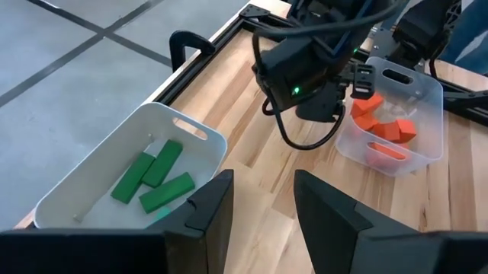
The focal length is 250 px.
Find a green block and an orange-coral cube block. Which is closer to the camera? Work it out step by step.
Green block: pixel (124, 190), depth ≈ 33.9 cm
Orange-coral cube block: pixel (406, 124), depth ≈ 44.7 cm
Comparison: 33.9 < 44.7
Answer: green block
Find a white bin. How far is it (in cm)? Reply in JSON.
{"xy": [78, 205], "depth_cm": 30.8}
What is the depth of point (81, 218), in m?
0.32
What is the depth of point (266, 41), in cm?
57.9
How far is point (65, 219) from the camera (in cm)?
29.4
